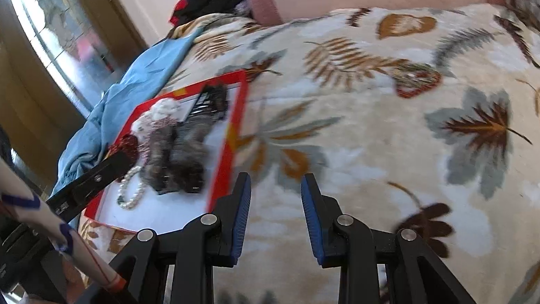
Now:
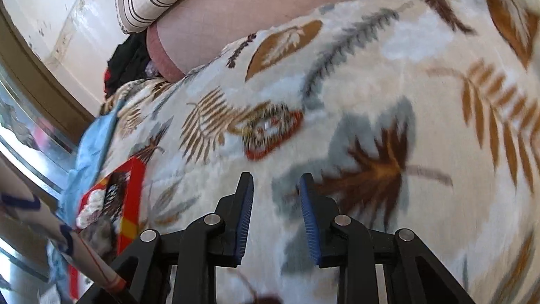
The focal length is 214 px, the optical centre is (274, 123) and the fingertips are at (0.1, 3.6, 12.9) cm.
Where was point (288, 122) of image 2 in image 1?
[433, 78]
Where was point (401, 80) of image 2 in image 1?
[502, 78]
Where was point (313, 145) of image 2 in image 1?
[453, 99]
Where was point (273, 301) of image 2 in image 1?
[440, 210]
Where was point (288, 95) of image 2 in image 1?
[423, 60]
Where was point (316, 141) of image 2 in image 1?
[454, 97]
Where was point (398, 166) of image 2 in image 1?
[504, 127]
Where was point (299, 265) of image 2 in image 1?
[459, 178]
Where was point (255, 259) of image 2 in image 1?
[417, 174]
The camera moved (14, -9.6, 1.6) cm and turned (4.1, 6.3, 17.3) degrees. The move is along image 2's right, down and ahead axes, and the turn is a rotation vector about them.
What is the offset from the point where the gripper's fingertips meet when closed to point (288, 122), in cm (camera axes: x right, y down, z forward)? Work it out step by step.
Match in image 1: (433, 78)
Lens distortion: too large to triangulate
Depth ≈ 23.3 cm
Right of the camera = (x - centre x) · depth / focal length = (288 - 274) · 23.3 / 214 = 1.5 cm
Down from the camera = (y - centre y) · depth / focal length = (122 - 123) · 23.3 / 214 = -0.1 cm
From the fingertips = (right, down, depth) - fingertips = (1.5, -0.1, 23.3) - (0.1, 3.6, 12.9) = (1.4, -3.7, 10.4) cm
If I closed now, would that point be between the fingertips? no
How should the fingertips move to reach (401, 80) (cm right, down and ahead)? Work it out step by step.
Match in image 1: (502, 78)
Lens distortion: too large to triangulate
Depth ≈ 18.8 cm
Right of the camera ≈ 13.0 cm
Down from the camera ≈ -4.4 cm
From the fingertips = (right, down, depth) - fingertips = (13.0, -4.4, 18.8) - (0.1, 3.6, 12.9) = (12.9, -8.0, 5.9) cm
If I closed now, would that point be between the fingertips? no
